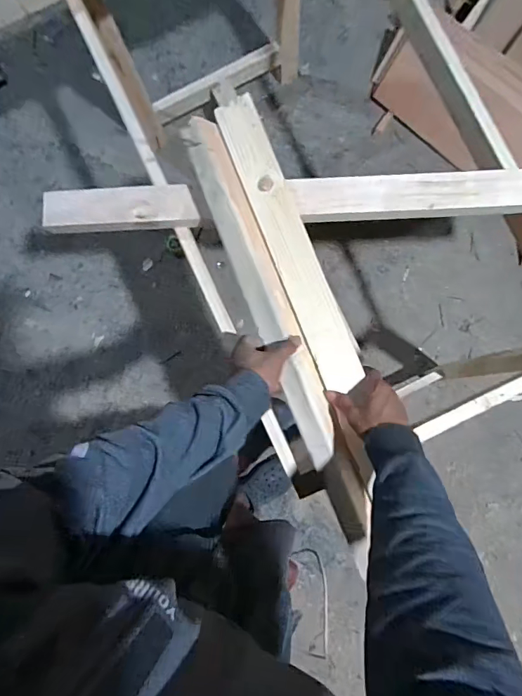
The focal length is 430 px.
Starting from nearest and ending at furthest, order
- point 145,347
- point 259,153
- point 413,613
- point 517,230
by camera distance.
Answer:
1. point 413,613
2. point 259,153
3. point 517,230
4. point 145,347

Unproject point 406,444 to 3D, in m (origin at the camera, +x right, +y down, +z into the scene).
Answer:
(0.191, 0.127, 0.557)

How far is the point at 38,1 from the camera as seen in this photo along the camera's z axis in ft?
2.573

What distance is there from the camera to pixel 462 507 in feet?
4.468

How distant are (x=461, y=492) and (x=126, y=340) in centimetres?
122.3

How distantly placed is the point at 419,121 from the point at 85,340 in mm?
1370

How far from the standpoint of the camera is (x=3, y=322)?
1477mm

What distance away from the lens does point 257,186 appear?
661mm

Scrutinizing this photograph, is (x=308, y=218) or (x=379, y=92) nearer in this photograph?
(x=308, y=218)

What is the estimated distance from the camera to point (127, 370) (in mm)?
1475

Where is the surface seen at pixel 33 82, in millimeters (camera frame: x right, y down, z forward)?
(-818, -953, 1576)

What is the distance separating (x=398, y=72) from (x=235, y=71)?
1.763 feet

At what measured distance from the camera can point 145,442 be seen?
1.338ft

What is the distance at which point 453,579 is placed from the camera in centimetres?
38.6

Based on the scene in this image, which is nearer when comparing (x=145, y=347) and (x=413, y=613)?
(x=413, y=613)

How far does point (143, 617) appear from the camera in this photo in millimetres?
254

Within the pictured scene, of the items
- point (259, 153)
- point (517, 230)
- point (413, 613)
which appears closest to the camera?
point (413, 613)

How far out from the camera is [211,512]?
2.352 ft

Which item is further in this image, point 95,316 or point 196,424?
point 95,316

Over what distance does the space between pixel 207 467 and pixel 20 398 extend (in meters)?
1.280

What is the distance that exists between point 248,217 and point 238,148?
4.42 inches

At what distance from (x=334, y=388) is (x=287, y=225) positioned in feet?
0.844

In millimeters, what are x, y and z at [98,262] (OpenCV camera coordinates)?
(-581, -304, 1541)
